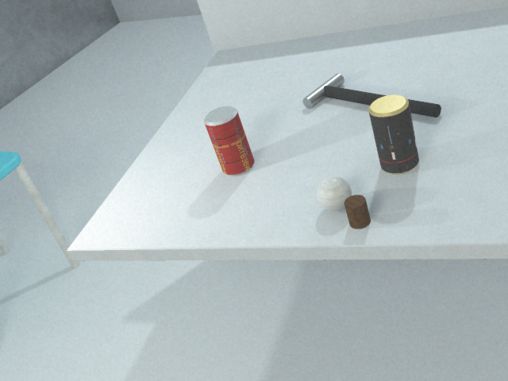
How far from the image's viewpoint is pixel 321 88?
4.615 ft

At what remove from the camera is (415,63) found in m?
1.430

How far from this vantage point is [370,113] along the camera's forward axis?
1.074 metres

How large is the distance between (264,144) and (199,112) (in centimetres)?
27.5

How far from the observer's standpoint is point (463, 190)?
1032 millimetres

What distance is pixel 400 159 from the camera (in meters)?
1.095

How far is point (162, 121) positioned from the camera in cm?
302.8

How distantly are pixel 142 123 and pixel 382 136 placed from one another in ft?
7.003

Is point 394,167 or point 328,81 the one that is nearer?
point 394,167

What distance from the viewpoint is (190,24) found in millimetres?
4064

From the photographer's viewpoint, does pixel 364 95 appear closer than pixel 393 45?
Yes

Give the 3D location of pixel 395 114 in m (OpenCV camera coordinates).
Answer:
(0.227, -0.121, 1.048)

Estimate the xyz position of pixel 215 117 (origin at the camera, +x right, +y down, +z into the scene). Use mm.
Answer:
(-72, -137, 1219)

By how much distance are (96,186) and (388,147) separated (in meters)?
1.828

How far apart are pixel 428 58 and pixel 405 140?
43.3 centimetres

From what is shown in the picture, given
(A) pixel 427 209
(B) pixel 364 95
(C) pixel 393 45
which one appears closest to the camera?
(A) pixel 427 209

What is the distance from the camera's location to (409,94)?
1329 mm
